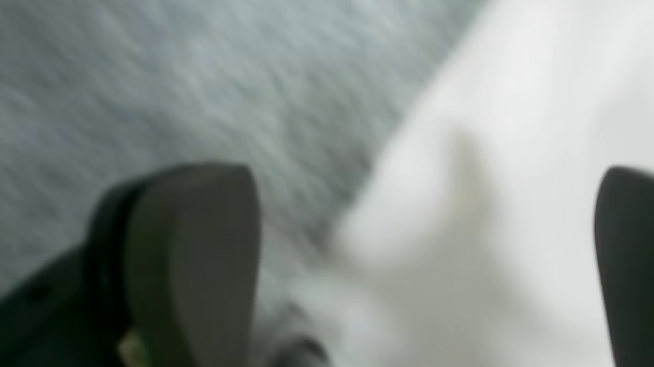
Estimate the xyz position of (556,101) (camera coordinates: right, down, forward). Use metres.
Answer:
(0.060, -0.021, 0.148)

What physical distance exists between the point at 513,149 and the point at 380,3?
0.173 feet

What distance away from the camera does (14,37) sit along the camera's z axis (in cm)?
18.0

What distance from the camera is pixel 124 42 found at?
0.571 ft

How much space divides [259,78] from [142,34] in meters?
0.035

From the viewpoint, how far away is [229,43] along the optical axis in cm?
16.8

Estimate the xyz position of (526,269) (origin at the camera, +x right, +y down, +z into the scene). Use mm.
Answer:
(51, 22, 144)

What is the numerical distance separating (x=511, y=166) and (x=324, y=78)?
5.5 cm

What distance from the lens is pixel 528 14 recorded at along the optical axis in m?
0.153

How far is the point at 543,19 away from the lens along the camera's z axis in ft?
0.498

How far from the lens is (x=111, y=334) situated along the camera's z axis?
0.256 feet

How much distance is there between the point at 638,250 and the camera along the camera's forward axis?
8.2cm

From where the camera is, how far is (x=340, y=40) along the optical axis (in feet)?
0.532

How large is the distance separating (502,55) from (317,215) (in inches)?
2.52

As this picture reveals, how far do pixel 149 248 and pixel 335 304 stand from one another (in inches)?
3.24

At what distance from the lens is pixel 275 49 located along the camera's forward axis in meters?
0.165

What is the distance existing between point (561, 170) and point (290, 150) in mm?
71

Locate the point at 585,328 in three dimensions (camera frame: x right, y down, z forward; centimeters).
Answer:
(6.6, 3.7, 13.9)
